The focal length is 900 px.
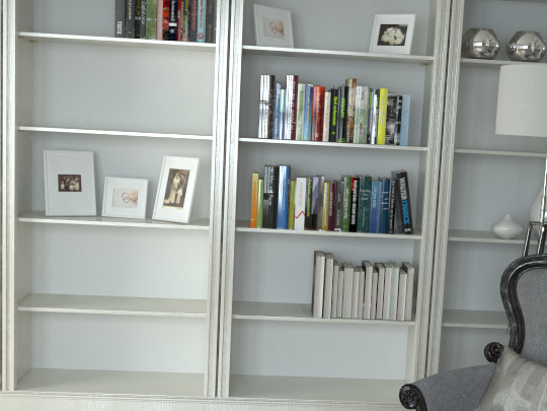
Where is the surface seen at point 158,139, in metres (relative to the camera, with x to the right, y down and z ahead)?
(-0.55, -0.32, 4.42)

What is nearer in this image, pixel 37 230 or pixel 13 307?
pixel 13 307

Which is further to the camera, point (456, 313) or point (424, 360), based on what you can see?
point (456, 313)

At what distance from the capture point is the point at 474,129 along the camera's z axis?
174 inches

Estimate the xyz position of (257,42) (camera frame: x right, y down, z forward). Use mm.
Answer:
(-67, -729, 4083)

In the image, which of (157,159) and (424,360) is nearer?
(424,360)

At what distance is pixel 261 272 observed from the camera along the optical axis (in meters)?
4.48

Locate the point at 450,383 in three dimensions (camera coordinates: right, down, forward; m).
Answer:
(0.65, 0.65, 3.24)

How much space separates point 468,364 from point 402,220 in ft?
3.03

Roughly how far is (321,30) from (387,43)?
0.39 metres

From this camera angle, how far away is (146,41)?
405 cm

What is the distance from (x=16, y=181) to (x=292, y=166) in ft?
4.20

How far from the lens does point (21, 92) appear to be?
421 centimetres

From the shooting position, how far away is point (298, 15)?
4362mm

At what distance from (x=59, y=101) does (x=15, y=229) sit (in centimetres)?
69

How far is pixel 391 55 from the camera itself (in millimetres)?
4051

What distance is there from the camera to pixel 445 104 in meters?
4.03

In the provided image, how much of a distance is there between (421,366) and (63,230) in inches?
73.0

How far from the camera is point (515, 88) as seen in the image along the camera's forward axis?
11.3 ft

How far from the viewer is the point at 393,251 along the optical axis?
4.47 meters

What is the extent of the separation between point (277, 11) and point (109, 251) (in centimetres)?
141
